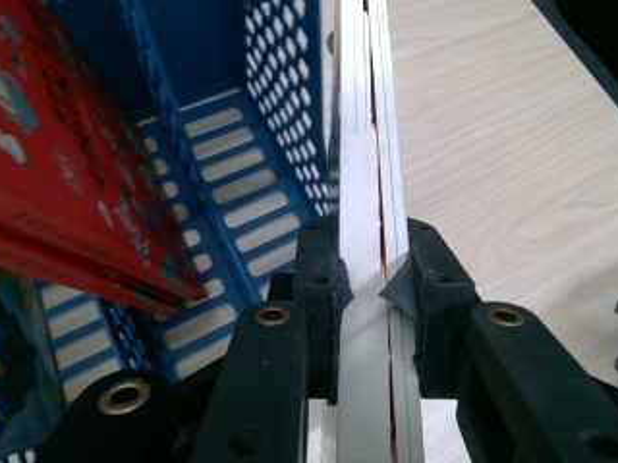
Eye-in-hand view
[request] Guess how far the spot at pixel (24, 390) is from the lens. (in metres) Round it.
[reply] Approximately 0.26 metres.
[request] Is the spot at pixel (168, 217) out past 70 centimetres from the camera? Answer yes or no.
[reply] No.
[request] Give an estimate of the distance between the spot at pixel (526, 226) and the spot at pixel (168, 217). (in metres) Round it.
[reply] Approximately 0.32 metres.
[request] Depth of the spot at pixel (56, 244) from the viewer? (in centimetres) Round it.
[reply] Approximately 15 centimetres.
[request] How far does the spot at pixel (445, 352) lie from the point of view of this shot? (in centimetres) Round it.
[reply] Approximately 8 centimetres.
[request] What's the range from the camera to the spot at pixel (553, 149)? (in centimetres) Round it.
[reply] Approximately 43 centimetres.
